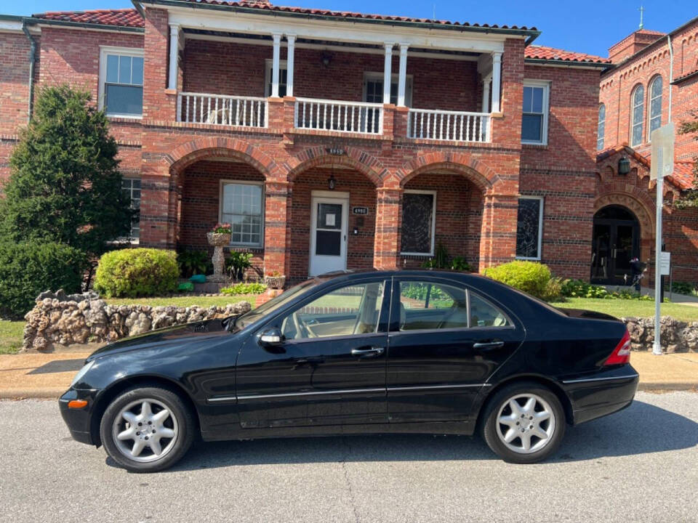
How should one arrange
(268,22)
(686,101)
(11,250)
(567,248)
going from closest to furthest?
(11,250) → (268,22) → (567,248) → (686,101)

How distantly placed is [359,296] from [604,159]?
50.4 feet

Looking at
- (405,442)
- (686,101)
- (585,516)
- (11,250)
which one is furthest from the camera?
(686,101)

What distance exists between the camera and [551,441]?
14.0 feet

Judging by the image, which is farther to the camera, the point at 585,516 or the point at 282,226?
the point at 282,226

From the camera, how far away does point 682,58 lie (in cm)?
2120

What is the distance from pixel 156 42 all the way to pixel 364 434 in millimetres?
11947

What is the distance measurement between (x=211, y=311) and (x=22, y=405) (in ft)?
10.4

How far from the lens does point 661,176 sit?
837 cm

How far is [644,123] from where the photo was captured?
23.1 meters

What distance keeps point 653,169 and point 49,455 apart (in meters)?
9.17

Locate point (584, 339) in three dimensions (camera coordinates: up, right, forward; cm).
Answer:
(-67, 201, 439)

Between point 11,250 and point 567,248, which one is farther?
point 567,248

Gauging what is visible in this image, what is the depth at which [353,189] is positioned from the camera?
15.6 m

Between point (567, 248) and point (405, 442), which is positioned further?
point (567, 248)

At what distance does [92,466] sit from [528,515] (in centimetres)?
333

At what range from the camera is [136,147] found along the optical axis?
15.0 m

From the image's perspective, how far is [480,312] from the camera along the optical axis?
4387 mm

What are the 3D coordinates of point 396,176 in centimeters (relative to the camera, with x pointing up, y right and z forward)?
(225, 125, 1356)

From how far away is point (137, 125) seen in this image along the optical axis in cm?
1503

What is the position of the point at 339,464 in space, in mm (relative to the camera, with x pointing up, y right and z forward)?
(-1657, -74, 4203)

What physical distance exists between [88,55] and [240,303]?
1074cm

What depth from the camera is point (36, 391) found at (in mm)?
5953
